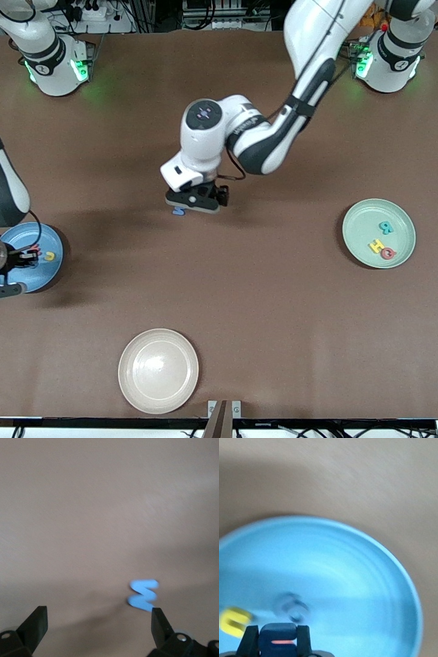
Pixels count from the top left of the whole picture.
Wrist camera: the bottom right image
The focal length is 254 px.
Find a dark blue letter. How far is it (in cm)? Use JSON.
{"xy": [278, 640], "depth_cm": 14.0}
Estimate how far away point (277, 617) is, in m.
0.219
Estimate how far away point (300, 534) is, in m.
0.197
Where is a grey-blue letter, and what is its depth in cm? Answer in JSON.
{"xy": [291, 607], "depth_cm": 21.2}
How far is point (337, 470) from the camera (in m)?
0.193
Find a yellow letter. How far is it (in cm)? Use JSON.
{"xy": [233, 620], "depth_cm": 21.7}
